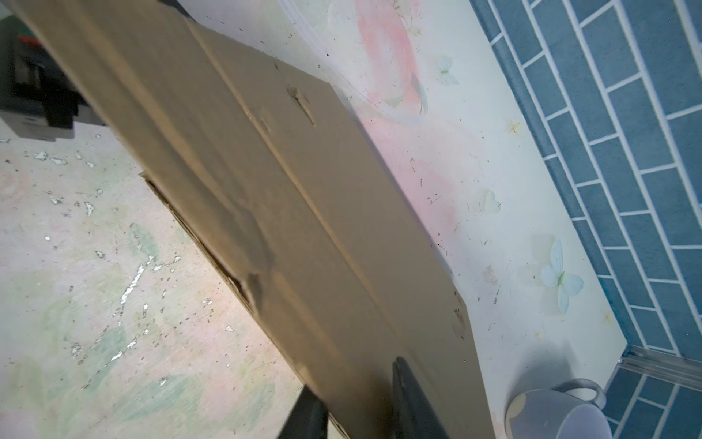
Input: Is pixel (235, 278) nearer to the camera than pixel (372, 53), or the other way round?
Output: pixel (235, 278)
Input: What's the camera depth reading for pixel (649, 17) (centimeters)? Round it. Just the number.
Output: 30
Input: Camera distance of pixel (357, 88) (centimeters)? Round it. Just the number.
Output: 31
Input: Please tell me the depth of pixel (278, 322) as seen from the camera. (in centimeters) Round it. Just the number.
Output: 7
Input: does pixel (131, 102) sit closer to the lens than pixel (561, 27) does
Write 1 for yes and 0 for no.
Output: 1
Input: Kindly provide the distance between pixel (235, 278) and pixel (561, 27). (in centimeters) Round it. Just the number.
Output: 53
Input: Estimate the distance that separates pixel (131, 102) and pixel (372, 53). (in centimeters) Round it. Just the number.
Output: 33
